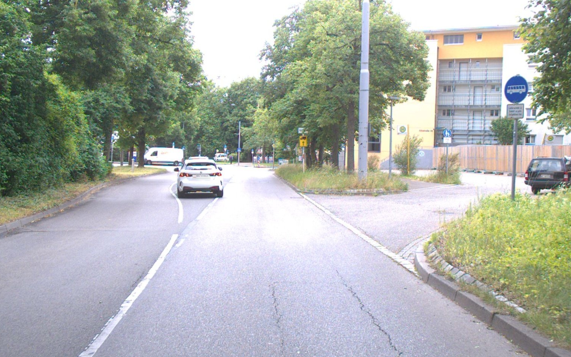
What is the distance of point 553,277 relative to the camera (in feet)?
22.1

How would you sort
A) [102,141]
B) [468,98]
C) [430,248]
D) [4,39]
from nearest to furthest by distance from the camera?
[430,248] < [4,39] < [102,141] < [468,98]

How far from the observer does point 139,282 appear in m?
7.71

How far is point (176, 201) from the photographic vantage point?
862 inches

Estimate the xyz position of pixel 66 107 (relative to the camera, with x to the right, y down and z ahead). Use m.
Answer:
(-7.86, -2.43, 21.60)

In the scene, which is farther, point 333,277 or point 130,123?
point 130,123

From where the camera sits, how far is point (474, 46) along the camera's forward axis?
69314 millimetres

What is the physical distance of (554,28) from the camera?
6958mm

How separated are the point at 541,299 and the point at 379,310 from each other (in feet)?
5.08

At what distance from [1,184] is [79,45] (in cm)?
444

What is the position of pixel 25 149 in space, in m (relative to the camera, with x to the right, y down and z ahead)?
(-7.49, -0.80, 17.31)

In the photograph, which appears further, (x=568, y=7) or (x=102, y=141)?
(x=102, y=141)

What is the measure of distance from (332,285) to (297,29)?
34.6m

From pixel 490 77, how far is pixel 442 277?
2601 inches

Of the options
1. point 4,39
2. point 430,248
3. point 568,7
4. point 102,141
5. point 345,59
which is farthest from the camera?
point 102,141

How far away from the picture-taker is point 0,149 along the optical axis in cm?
1575

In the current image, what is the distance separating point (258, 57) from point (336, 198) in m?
20.4

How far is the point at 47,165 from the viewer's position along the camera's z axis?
2025 centimetres

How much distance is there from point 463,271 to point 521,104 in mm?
7245

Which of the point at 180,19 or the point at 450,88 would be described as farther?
the point at 450,88

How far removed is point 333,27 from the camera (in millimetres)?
28342

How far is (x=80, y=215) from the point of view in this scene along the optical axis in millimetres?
16289

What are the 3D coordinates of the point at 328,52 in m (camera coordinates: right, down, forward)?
(2.03, -5.63, 28.59)
